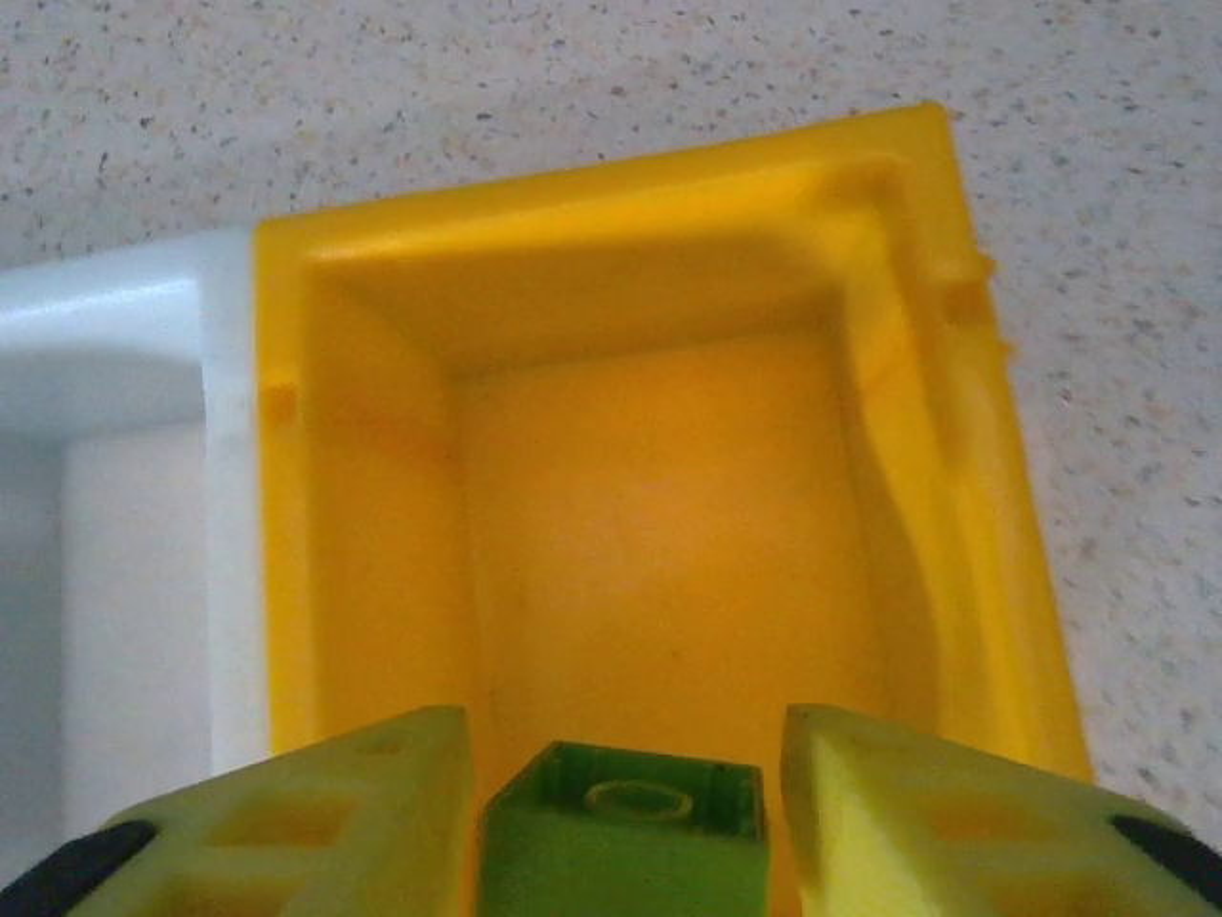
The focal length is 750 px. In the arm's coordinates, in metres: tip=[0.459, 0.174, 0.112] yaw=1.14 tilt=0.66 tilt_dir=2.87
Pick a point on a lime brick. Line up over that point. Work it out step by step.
Lime brick: pixel (621, 831)
Going straight down, the gripper lands at: (672, 678)
Offset right in the picture ~ 0.000 m
Offset up in the picture ~ -0.009 m
Picture right, in the arm's axes = (cos(yaw), sin(yaw)) = (cos(1.14), sin(1.14)) = (0.418, 0.909)
Picture up, in the arm's axes = (-sin(yaw), cos(yaw)) = (-0.909, 0.418)
Move = offset right * picture right + offset up * picture up = 0.000 * (0.418, 0.909) + (-0.009) * (-0.909, 0.418) = (0.008, -0.004) m
Goal = tip + move = (0.459, 0.174) + (0.008, -0.004) = (0.467, 0.170) m
Length of the move = sqrt(0.008**2 + (-0.004)**2) = 0.009 m
Lined up already (within 0.02 m)? 0.009 < 0.02, so yes
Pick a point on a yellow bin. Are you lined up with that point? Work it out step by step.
Yellow bin: pixel (287, 478)
Going straight down, the gripper lands at: (672, 678)
Offset right in the picture ~ -0.057 m
Offset up in the picture ~ 0.039 m
Picture right, in the arm's axes = (cos(yaw), sin(yaw)) = (cos(1.14), sin(1.14)) = (0.418, 0.909)
Picture up, in the arm's axes = (-sin(yaw), cos(yaw)) = (-0.909, 0.418)
Move = offset right * picture right + offset up * picture up = -0.057 * (0.418, 0.909) + 0.039 * (-0.909, 0.418) = (-0.059, -0.036) m
Goal = tip + move = (0.459, 0.174) + (-0.059, -0.036) = (0.400, 0.138) m
Length of the move = sqrt((-0.059)**2 + (-0.036)**2) = 0.069 m
Lined up (within 0.02 m)? 0.069 >= 0.02, so no
